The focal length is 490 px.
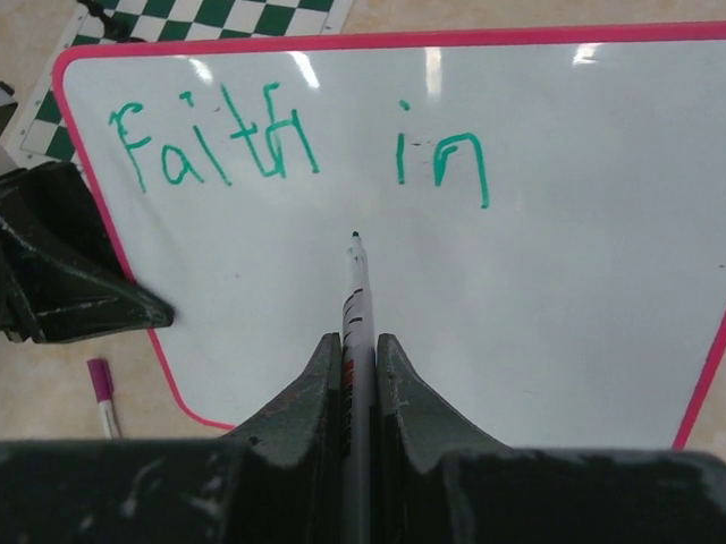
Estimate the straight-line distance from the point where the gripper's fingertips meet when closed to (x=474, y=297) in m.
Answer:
0.127

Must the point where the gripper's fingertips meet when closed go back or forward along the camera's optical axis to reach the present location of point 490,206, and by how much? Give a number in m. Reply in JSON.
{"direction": "forward", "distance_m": 0.081}

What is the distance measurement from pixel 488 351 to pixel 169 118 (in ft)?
0.694

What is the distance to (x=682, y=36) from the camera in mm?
170

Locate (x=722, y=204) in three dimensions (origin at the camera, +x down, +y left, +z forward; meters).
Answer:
(-0.028, -0.149, 0.197)

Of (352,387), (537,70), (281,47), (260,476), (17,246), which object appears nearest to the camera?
(260,476)

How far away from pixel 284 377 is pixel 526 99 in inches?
9.11

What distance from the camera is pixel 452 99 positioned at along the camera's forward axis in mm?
208

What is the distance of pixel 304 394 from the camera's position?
91 millimetres

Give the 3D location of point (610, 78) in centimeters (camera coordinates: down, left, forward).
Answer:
(-7.4, -9.5, 18.4)

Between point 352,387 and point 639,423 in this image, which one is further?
point 639,423

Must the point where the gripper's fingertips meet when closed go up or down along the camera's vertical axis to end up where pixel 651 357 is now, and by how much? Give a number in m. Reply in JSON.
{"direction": "down", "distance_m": 0.023}

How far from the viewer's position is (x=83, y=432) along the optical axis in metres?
0.447

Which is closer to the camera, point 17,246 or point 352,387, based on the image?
point 352,387

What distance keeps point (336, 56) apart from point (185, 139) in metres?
0.094

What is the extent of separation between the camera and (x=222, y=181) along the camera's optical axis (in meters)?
0.263

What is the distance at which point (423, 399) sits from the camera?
9.0cm

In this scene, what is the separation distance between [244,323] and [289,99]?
0.491 ft

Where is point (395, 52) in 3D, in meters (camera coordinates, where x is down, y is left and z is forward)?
(-0.092, -0.014, 0.205)

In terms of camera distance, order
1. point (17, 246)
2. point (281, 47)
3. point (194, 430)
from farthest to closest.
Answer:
point (194, 430) > point (17, 246) > point (281, 47)

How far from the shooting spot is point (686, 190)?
0.198 metres

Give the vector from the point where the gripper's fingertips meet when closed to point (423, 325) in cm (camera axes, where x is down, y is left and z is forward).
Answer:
(0.9, -3.4, 13.2)

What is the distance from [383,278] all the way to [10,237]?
21.6 centimetres

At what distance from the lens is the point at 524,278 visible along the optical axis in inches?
9.71

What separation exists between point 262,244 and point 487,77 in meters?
0.149

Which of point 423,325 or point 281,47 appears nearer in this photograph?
point 281,47

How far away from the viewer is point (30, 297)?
30.7cm
